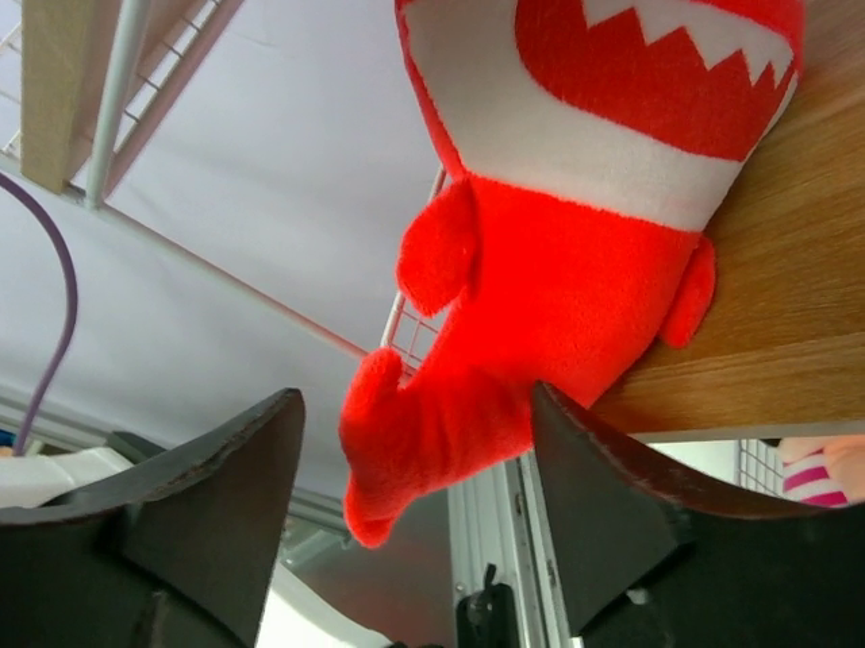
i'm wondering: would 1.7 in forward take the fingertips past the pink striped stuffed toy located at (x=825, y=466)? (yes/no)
yes
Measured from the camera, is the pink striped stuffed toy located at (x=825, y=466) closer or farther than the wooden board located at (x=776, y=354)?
farther
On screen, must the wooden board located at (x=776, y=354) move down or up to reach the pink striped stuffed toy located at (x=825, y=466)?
down
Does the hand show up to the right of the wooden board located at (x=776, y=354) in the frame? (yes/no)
no
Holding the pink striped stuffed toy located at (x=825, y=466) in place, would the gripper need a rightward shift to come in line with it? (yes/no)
yes
